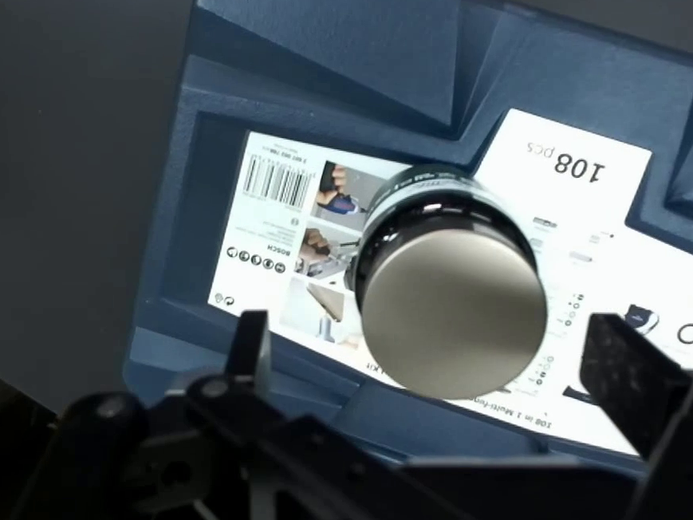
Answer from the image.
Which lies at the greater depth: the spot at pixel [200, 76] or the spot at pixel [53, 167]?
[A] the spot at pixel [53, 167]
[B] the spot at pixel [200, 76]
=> A
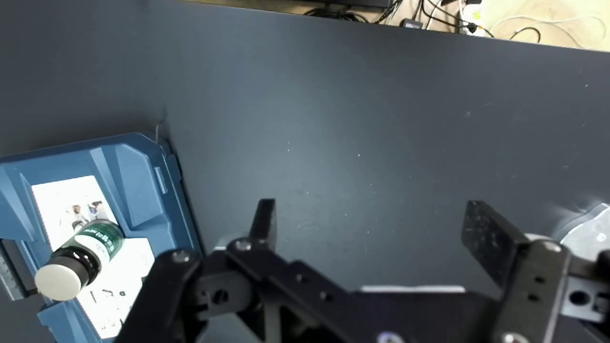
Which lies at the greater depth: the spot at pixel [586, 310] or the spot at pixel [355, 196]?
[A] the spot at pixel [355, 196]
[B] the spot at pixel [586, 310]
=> A
